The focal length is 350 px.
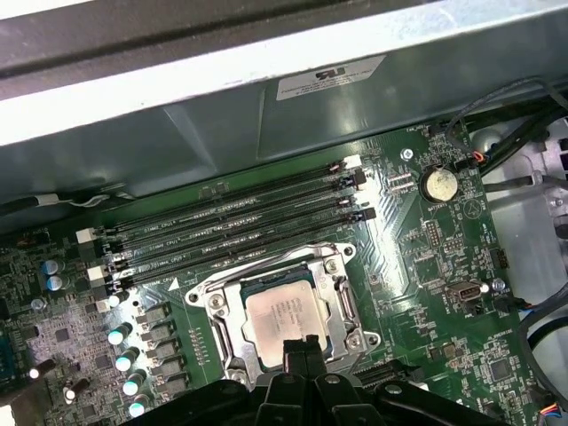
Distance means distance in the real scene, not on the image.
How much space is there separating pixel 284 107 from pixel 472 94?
124 mm

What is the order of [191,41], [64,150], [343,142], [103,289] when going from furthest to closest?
1. [343,142]
2. [103,289]
3. [64,150]
4. [191,41]

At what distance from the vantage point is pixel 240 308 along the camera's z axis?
0.20m

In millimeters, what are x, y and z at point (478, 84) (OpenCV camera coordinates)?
(93, -62, 165)

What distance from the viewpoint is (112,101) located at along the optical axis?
0.06m

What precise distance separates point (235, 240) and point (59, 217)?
0.10m

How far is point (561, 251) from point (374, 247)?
0.457 ft

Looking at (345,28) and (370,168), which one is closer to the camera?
(345,28)

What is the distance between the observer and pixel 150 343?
197 millimetres

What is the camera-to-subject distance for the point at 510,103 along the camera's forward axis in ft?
0.79

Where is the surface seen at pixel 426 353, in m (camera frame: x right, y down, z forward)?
(0.089, 0.084, 0.215)

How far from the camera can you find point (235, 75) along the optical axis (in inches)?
2.29

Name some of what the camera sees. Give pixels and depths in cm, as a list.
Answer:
- cpu [281, 311]: 19.8 cm

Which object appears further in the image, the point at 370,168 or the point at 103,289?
the point at 370,168

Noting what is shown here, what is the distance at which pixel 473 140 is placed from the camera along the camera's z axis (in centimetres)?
23.8

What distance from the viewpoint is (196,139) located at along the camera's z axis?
127mm

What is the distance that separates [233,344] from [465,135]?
19.0 centimetres

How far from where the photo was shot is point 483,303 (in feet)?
0.72
